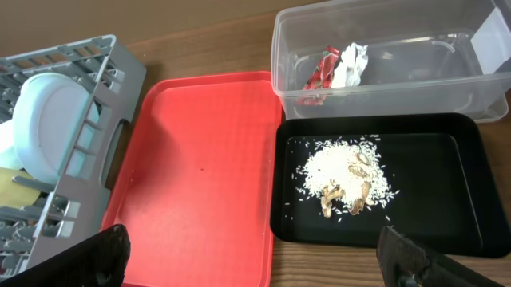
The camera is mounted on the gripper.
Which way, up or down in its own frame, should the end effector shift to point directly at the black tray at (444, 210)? down
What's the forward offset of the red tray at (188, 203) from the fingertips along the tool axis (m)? 0.279 m
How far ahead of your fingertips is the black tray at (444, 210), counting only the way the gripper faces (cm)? 20.1 cm
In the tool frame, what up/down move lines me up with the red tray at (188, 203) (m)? 0.201 m down
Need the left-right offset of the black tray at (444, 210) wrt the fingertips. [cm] 25.1 cm to the right
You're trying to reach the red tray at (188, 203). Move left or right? left
